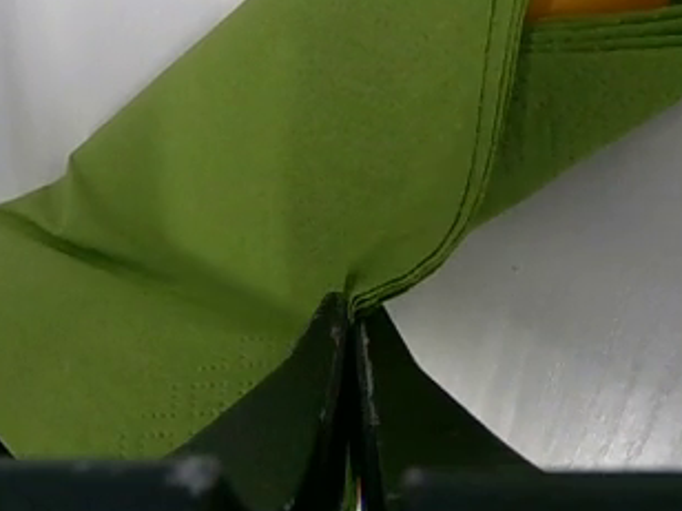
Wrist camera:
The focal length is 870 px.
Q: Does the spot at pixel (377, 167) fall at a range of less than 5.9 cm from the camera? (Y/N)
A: N
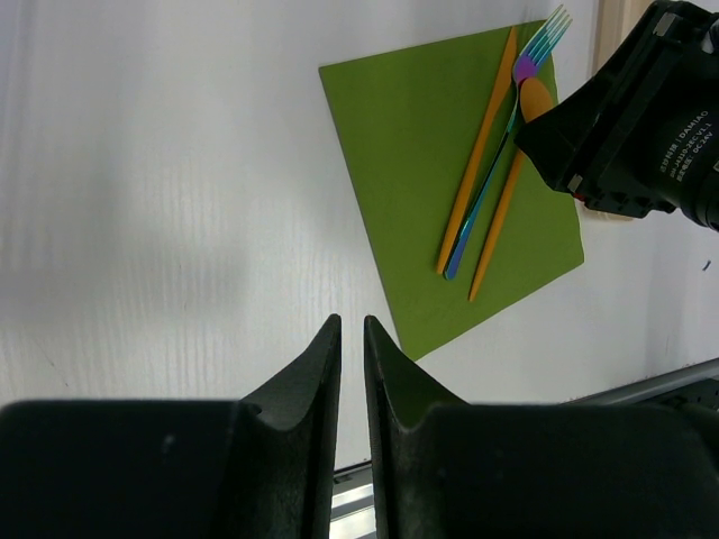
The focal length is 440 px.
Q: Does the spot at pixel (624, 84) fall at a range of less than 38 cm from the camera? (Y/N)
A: Y
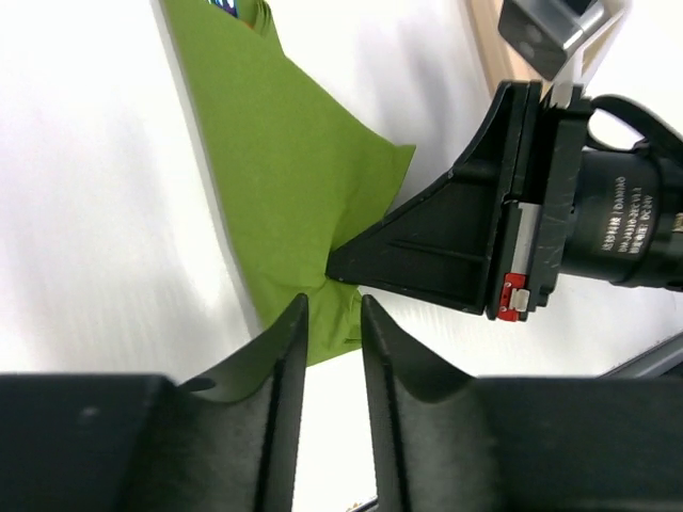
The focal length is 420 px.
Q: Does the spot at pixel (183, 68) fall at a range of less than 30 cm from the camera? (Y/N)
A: Y
